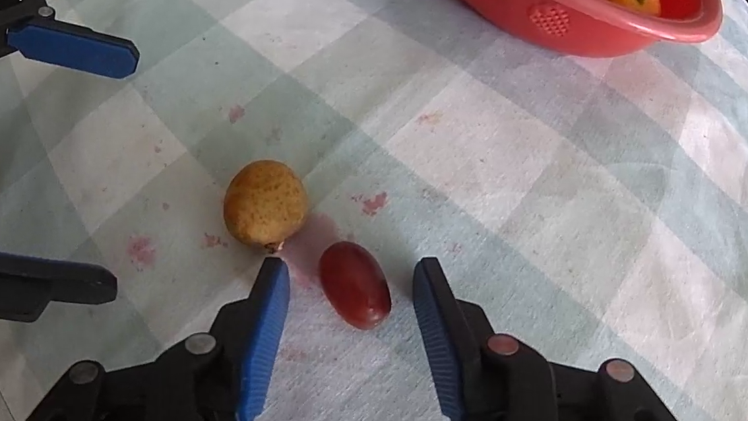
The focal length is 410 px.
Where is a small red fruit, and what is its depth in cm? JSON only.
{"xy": [355, 283], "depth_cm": 11.4}
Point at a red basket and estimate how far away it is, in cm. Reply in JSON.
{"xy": [599, 32], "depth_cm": 14.1}
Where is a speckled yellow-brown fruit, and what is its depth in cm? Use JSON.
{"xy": [266, 202], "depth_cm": 11.9}
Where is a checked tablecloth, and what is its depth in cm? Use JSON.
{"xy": [513, 171], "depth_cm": 14.8}
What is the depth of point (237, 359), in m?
0.07
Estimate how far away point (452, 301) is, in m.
0.10
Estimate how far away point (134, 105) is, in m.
0.17
